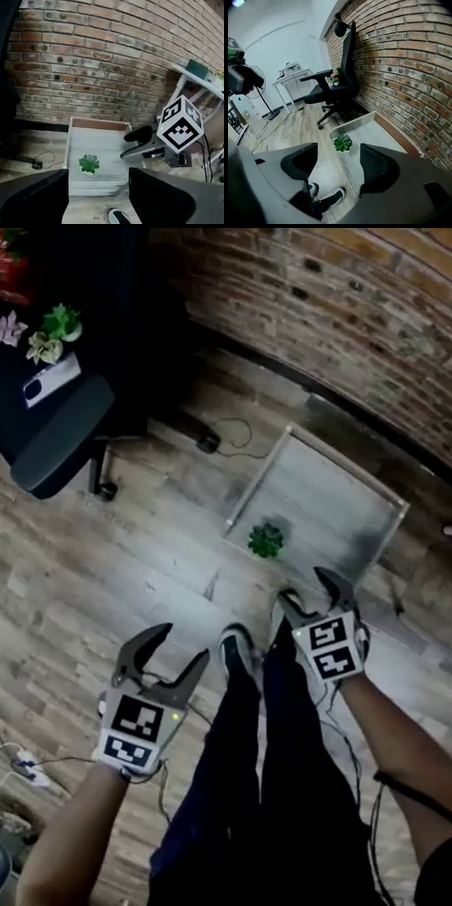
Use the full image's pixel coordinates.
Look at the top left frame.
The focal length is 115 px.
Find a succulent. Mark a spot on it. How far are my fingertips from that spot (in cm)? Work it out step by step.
Where the fingertips would meet: pixel (108, 164), depth ~ 11.0 cm
Succulent: pixel (89, 164), depth ~ 38.8 cm
Forward = object depth - fingertip depth = 38.8 - 11.0 = 27.8 cm
Right of the fingertips ~ -4.6 cm
Down from the fingertips ~ 13.4 cm
Straight-line distance = sqrt(forward**2 + right**2 + down**2) = sqrt(27.8**2 + (-4.6)**2 + 13.4**2) = 31.2 cm
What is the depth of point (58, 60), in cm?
63.0
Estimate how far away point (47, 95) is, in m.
0.761
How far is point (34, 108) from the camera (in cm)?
81.2
